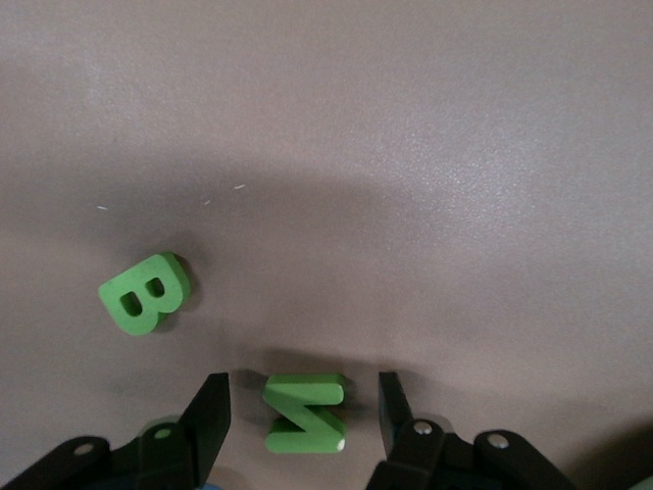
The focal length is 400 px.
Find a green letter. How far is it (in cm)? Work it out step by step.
Pixel: (148, 291)
Endpoints: (112, 316), (184, 272)
Apparent size = √((184 - 112)² + (316 - 272)²) = 84 px
Actual size ≈ 3.2 cm
Distance = focal length · actual size / apparent size = 400 · 3.2 / 84 = 15.2 cm
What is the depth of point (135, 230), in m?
0.155
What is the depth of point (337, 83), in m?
0.144
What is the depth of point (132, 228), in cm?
15.4
